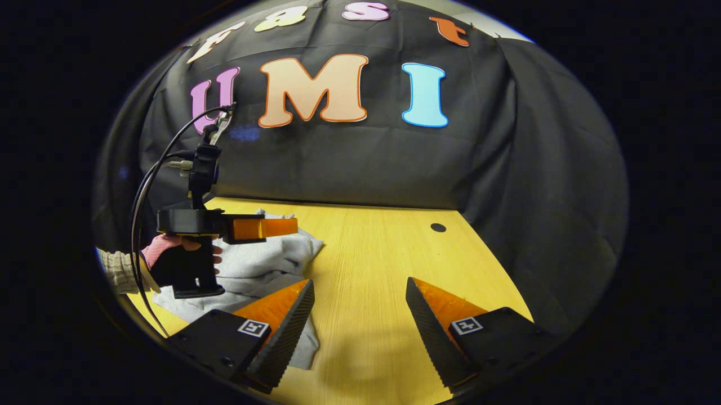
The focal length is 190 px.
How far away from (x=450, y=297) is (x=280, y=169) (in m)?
0.659

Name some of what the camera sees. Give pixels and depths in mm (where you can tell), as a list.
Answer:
- black cable [136, 213]
- garment [264, 264]: 338 mm
- black cloth wall [506, 197]: 734 mm

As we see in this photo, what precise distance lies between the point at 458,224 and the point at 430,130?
0.409 metres

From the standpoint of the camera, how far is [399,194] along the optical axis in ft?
2.198

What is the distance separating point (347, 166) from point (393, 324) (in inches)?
21.61

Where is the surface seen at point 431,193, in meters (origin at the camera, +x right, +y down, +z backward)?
(0.279, -0.062, -0.677)

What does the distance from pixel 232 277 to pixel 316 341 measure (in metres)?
0.232

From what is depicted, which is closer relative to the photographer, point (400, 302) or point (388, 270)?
point (400, 302)

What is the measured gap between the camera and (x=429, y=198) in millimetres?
687

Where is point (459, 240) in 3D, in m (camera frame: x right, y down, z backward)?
(0.311, 0.120, -0.502)

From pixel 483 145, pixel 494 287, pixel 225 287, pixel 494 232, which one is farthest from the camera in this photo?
pixel 494 232

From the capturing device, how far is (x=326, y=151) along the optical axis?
0.592m

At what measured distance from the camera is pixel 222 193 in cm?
64.0

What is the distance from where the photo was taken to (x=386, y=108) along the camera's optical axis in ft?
1.782

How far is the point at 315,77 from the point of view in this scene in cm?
46.9

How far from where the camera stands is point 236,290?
10.65 inches

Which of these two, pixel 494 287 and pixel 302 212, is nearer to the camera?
pixel 494 287

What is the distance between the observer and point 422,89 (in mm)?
517
